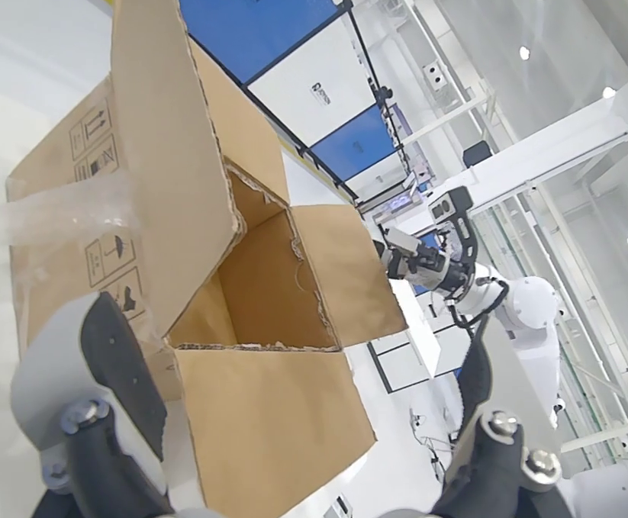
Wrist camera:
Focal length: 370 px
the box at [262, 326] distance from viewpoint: 537 mm
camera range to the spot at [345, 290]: 530 mm
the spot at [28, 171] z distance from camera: 318 mm
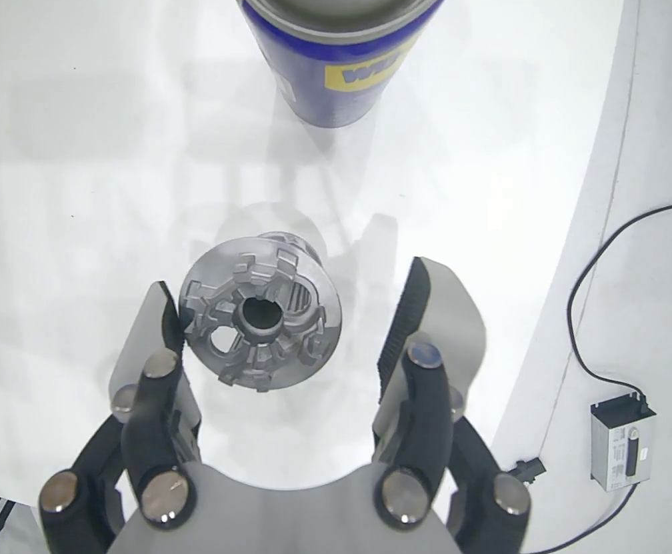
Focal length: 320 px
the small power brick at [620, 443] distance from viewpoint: 772 mm
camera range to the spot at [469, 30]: 121 mm
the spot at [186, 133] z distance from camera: 135 mm
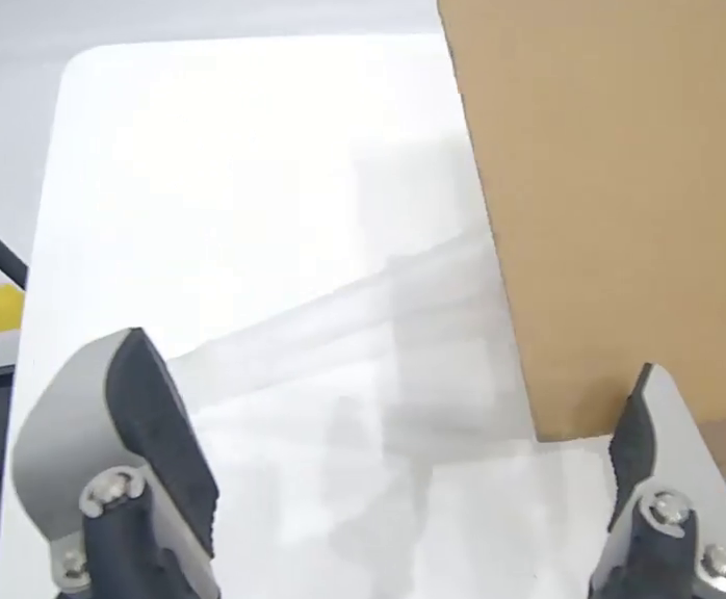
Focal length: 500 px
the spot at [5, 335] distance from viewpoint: 943 mm
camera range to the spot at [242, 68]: 397 mm
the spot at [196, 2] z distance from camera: 1421 mm
